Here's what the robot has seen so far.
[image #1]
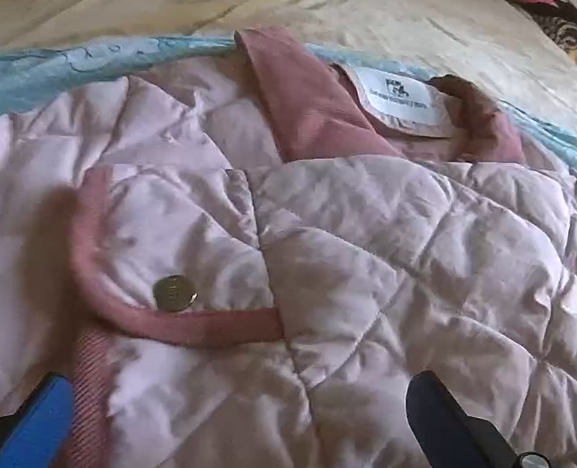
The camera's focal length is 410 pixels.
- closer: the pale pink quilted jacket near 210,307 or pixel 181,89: The pale pink quilted jacket near 210,307.
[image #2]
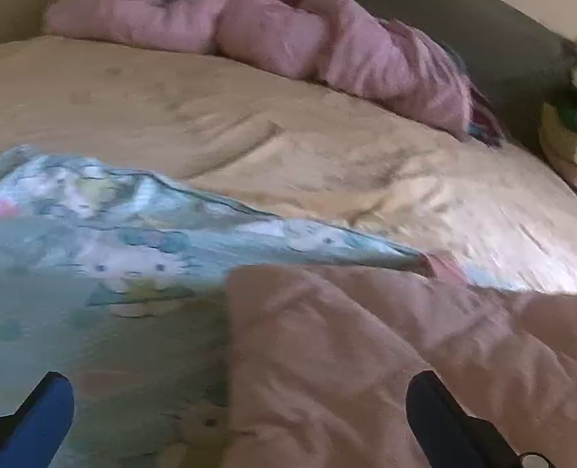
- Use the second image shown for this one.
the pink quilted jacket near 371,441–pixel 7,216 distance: 34.2 cm.
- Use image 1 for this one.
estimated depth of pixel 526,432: 12.2 cm.
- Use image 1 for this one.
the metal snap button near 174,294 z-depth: 14.2 cm.
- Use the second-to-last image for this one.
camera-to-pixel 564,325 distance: 15.4 cm.
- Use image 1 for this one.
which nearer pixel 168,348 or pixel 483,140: Pixel 168,348.
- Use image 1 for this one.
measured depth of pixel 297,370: 12.8 cm.
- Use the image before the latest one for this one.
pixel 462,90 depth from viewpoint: 32.0 cm.
